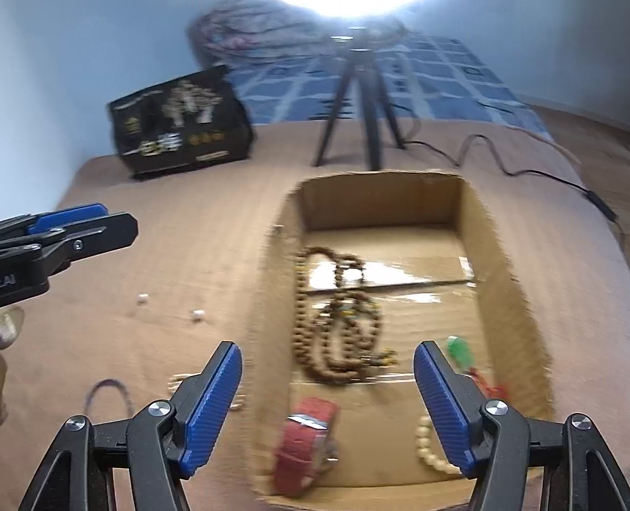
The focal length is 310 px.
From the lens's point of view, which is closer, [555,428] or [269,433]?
[555,428]

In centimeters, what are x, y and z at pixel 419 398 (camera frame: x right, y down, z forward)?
(7.4, 10.2, 19.8)

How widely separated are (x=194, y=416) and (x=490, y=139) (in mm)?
519

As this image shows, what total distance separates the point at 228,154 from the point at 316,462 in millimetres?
434

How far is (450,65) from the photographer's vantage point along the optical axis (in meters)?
0.769

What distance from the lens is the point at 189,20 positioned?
0.843 metres

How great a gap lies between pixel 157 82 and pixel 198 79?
0.597 meters

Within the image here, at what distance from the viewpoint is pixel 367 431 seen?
0.190 metres

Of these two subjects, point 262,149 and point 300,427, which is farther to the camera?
point 262,149

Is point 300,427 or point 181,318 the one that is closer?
point 300,427

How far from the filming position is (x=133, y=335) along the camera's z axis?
10.99 inches

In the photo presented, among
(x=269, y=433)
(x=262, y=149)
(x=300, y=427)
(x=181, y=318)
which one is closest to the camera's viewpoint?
(x=300, y=427)

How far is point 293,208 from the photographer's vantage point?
29.0 centimetres

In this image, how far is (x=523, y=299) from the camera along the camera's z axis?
174 mm

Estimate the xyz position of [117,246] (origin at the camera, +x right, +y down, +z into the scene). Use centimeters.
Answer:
(-10.3, -0.5, 14.0)

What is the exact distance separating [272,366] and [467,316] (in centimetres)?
16.1

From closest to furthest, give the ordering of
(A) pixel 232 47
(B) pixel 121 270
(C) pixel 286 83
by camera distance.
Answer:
(B) pixel 121 270 → (C) pixel 286 83 → (A) pixel 232 47

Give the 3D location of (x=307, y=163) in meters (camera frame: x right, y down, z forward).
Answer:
(-0.012, -0.131, 0.432)

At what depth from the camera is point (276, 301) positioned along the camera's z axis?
230 millimetres

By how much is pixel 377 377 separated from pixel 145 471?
191mm

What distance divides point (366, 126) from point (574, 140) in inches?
53.69

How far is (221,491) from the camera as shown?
0.574ft

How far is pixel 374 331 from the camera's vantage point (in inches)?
9.41
